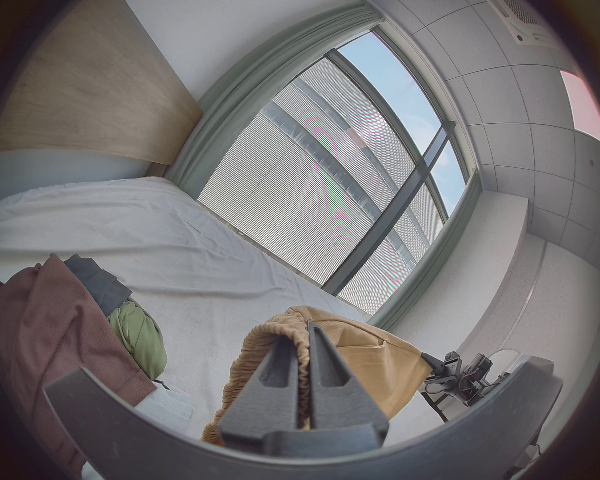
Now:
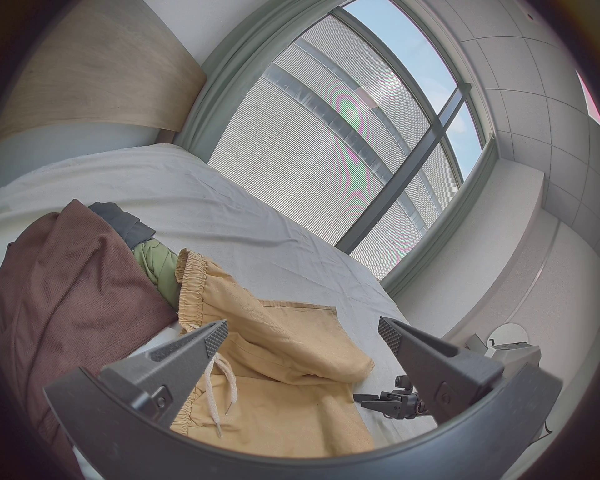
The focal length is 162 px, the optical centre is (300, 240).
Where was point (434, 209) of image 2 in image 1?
[422, 244]
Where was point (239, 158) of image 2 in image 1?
[228, 195]
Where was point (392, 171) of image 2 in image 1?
[380, 208]
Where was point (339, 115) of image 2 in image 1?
[329, 153]
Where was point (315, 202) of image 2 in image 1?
[304, 241]
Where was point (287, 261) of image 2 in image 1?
[270, 312]
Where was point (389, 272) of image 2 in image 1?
[380, 307]
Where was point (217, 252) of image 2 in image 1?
[195, 310]
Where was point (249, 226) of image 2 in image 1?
[232, 273]
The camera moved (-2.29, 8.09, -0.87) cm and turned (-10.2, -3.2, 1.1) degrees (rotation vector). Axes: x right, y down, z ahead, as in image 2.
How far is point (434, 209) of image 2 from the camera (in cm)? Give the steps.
Same point in image 1: (422, 244)
Lens distortion: too large to triangulate
Depth by eye ≈ 152.0 cm
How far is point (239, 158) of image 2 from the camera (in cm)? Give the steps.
Same point in image 1: (228, 195)
Lens distortion: too large to triangulate
Depth by eye ≈ 102.6 cm
